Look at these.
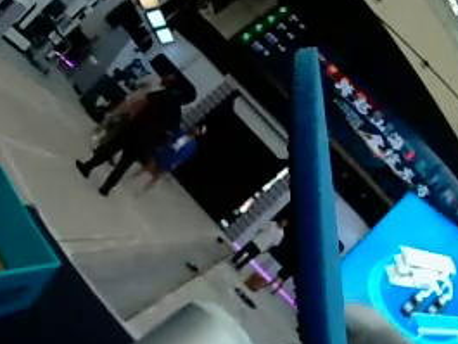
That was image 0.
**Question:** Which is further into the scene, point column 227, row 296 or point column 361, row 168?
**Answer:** Point column 361, row 168

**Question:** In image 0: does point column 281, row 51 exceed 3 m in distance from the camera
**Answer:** Yes

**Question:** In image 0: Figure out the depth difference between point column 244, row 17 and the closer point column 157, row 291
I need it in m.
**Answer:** About 4.48 m

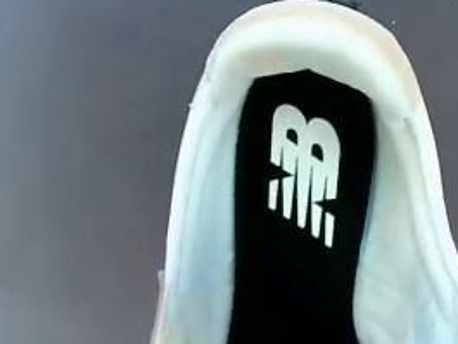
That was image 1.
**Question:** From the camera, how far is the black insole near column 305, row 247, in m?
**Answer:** About 0.15 m

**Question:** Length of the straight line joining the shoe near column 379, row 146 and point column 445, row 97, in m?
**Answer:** About 0.07 m

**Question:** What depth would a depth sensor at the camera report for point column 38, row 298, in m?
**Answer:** About 0.25 m

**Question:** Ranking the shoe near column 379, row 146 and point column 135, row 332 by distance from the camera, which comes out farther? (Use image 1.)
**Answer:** Point column 135, row 332

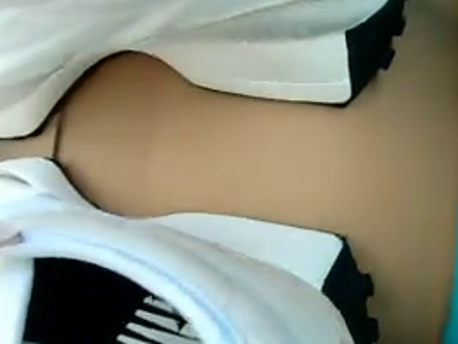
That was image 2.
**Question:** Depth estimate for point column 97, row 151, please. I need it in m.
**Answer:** About 0.18 m

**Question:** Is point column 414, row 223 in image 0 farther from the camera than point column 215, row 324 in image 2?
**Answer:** Yes

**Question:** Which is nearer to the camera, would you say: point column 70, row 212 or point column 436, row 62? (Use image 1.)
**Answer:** Point column 436, row 62

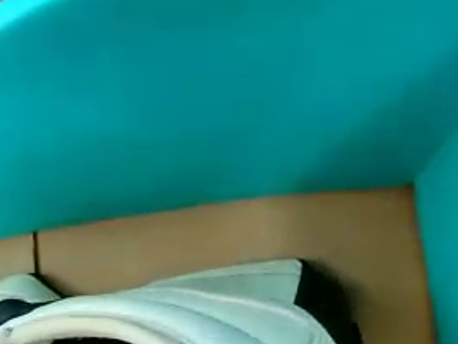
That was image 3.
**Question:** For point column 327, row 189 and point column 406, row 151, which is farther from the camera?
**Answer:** Point column 327, row 189

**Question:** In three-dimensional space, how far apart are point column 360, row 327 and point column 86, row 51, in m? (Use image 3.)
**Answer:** About 0.15 m

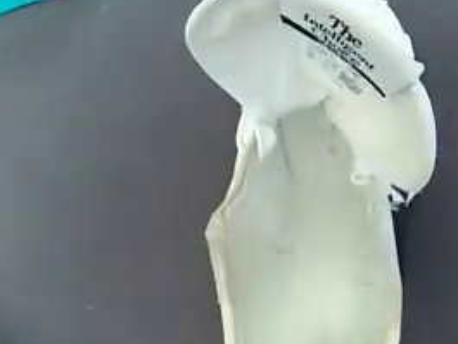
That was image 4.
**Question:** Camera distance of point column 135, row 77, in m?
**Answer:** About 0.29 m

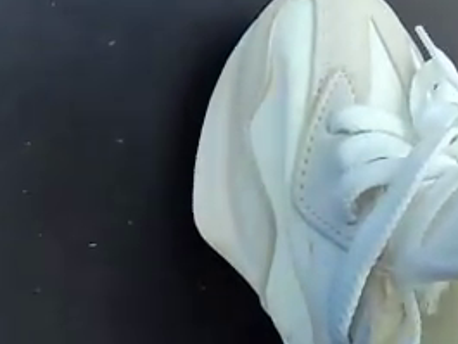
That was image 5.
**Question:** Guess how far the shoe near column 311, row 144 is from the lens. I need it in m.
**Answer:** About 0.11 m

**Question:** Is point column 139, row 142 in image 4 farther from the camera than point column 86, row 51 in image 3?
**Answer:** Yes

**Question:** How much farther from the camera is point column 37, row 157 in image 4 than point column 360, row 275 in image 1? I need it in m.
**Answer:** 0.16 m

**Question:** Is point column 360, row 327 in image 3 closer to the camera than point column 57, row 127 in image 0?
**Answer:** Yes

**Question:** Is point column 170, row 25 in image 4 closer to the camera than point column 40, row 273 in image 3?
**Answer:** No

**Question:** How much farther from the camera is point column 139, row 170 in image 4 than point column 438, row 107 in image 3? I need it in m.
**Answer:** 0.19 m

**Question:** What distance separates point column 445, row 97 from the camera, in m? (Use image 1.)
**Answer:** About 0.17 m

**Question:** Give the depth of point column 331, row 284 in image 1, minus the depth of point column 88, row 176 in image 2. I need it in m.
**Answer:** -0.03 m

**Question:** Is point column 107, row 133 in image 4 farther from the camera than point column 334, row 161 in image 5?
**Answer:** Yes

